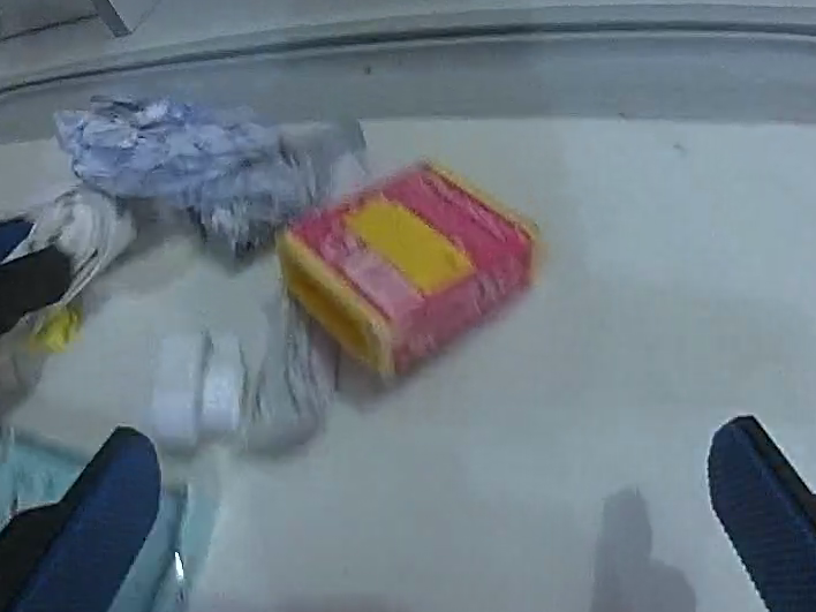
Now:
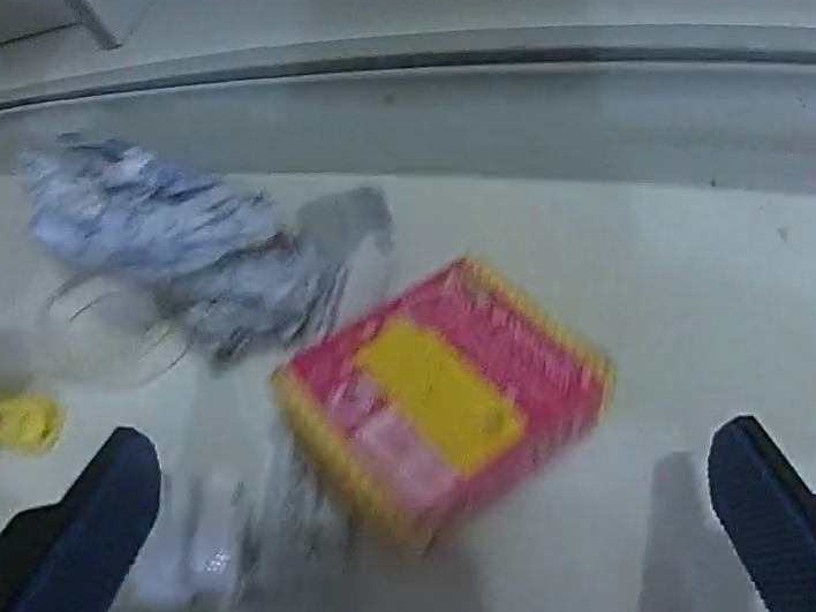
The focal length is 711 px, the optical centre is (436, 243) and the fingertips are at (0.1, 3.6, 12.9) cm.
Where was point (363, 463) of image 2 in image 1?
[348, 290]
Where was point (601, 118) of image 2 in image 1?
[534, 72]
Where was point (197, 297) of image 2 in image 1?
[218, 201]
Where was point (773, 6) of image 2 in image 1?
out of view
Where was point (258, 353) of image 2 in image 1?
[266, 252]
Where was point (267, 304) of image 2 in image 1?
[276, 199]
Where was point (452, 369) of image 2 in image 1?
[416, 226]
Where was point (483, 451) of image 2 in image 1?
[440, 278]
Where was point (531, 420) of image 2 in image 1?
[478, 260]
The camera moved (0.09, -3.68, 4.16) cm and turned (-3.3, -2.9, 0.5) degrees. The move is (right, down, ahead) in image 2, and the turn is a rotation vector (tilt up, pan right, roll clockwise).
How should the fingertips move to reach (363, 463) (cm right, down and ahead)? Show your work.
Match in image 1: (348, 290)
Lens distortion: small
Without the rotation = (348, 290) rotated by (3.3, 2.9, -0.5) degrees = (385, 249)
Disparity in y = 249 - 463 = -214 px
Pixels from centre = 249 - 243 = 6 px
Depth = (focal length · move down - pixels from centre · move ahead) / disparity = (711 · (-3.68) - 6 · 4.16) / (-214) = (-2616.48 - 24.96) / (-214) = -2641.44 / (-214) = 12.3 cm
Right of the camera ≈ -1.3 cm
Down from the camera ≈ 4.0 cm
From the fingertips = (right, down, depth) - fingertips = (-1.3, 4.0, 12.3) - (0.1, 3.6, 12.9) = (-1.4, 0.4, -0.6) cm
Is that point where the fingertips would close? yes
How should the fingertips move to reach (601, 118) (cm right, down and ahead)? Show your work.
Match in image 1: (534, 72)
Lens distortion: small
Without the rotation = (534, 72) rotated by (3.3, 2.9, -0.5) degrees = (571, 25)
Disparity in y = 25 - 118 = -93 px
Pixels from centre = 25 - 243 = -218 px
Depth = (focal length · move down - pixels from centre · move ahead) / disparity = (711 · (-3.68) - (-218) · 4.16) / (-93) = (-2616.48 - (-906.88)) / (-93) = -1709.6 / (-93) = 18.4 cm
Right of the camera = (x - centre x) · depth / focal length = (601 - 436) · 18.4 / 711 = 4.3 cm
Down from the camera = (y - centre y) · depth / focal length = (118 - 243) · 18.4 / 711 = -3.2 cm
From the fingertips = (right, down, depth) - fingertips = (4.3, -3.2, 18.4) - (0.1, 3.6, 12.9) = (4.2, -6.8, 5.5) cm
Is that point where the fingertips would close? no
